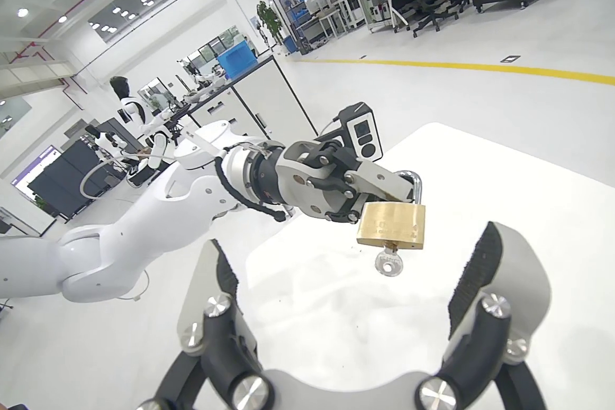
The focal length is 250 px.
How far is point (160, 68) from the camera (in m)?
5.220
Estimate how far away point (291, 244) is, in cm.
59.7
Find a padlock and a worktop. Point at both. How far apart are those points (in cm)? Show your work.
Padlock: at (391, 226), depth ≈ 17.2 cm
Worktop: at (524, 180), depth ≈ 40.7 cm
Gap across the image ≈ 28.5 cm
Depth gap = 40.7 - 17.2 = 23.5 cm
Total distance = sqrt(gap across the image^2 + depth gap^2) = sqrt(28.5^2 + 23.5^2) = 36.9 cm
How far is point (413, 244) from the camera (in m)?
0.165
